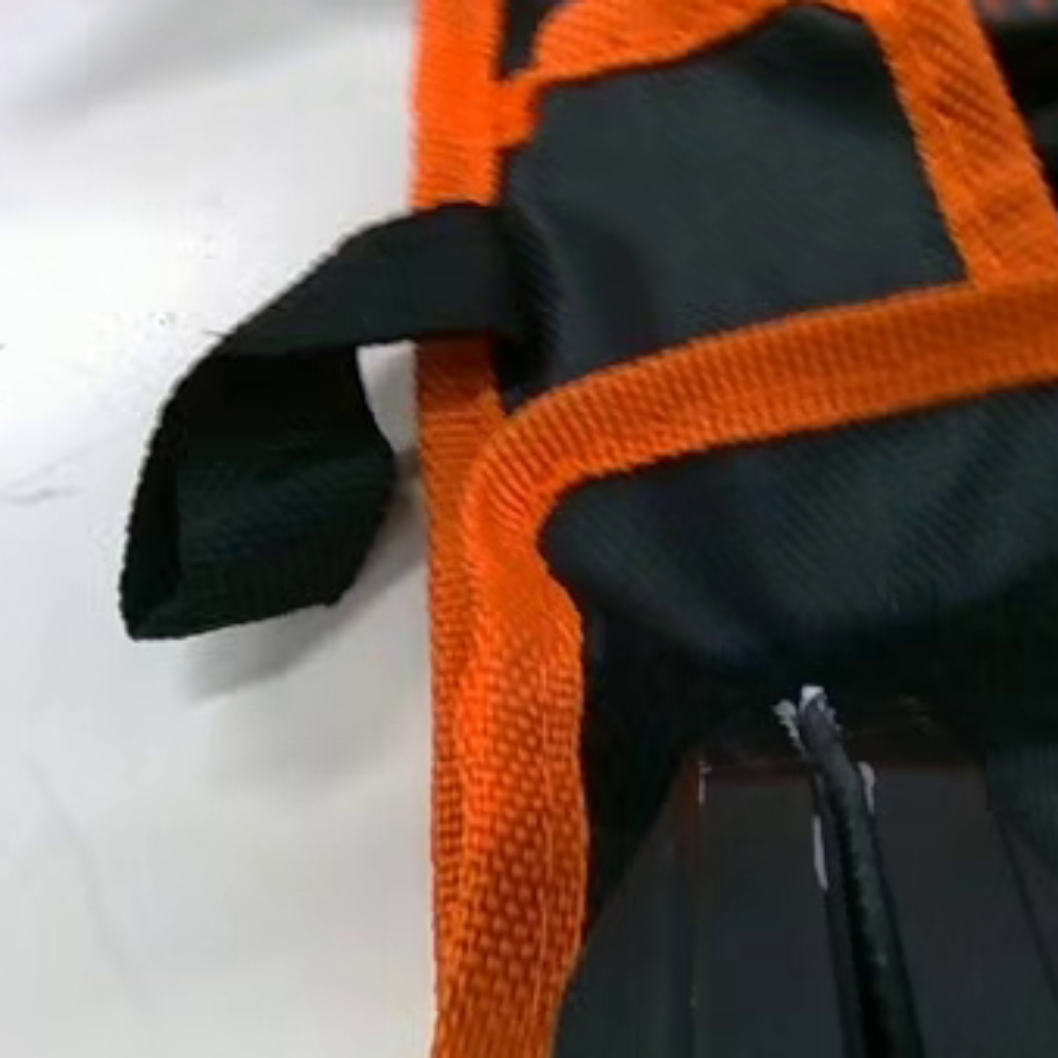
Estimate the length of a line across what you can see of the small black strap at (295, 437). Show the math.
Actual size ≈ 5.4 cm
Endpoints: (163, 637), (450, 206)
Apparent size = √((450 − 163)² + (637 − 206)²) = 518 px
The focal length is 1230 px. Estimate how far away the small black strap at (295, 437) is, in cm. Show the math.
Distance = focal length × actual size / apparent size = 1230 × 5.4 / 518 = 12.8 cm
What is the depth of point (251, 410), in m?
0.12
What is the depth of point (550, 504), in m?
0.11
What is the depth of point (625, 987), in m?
0.07
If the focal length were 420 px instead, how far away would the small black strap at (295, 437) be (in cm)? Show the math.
Distance = focal length × actual size / apparent size = 420 × 5.4 / 518 = 4.4 cm
